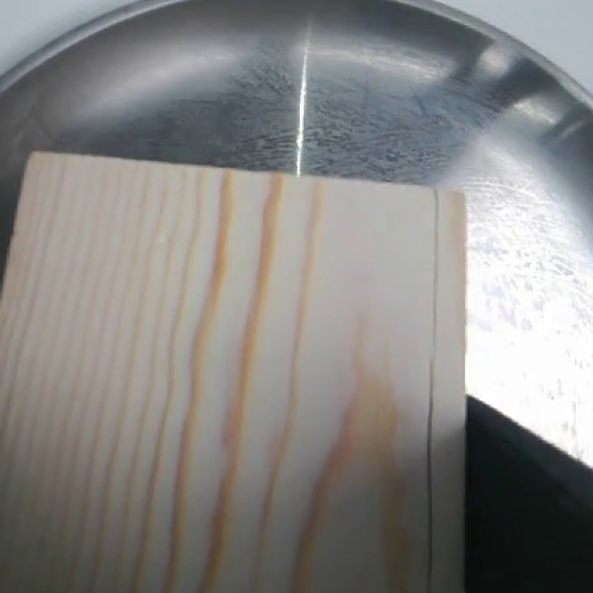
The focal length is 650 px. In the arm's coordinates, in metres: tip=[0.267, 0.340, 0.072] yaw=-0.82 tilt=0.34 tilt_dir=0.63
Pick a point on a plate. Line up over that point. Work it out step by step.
Plate: pixel (353, 89)
Spot straight below the gripper: (214, 473)
Offset right in the image ≈ 0.046 m
Offset up in the image ≈ 0.094 m
Image right, in the arm's axes = (cos(yaw), sin(yaw)) = (cos(-0.82), sin(-0.82)) = (0.682, -0.731)
Image up, in the arm's axes = (-sin(yaw), cos(yaw)) = (0.731, 0.682)
Move = offset right × image right + offset up × image up = 0.046 × (0.682, -0.731) + 0.094 × (0.731, 0.682) = (0.100, 0.030) m
Goal = tip + move = (0.267, 0.340) + (0.100, 0.030) = (0.367, 0.370) m
Distance to move = √(0.100² + 0.030²) = 0.104 m
Lined up before the move (within 0.02 m)? 0.104 ≥ 0.02, so no
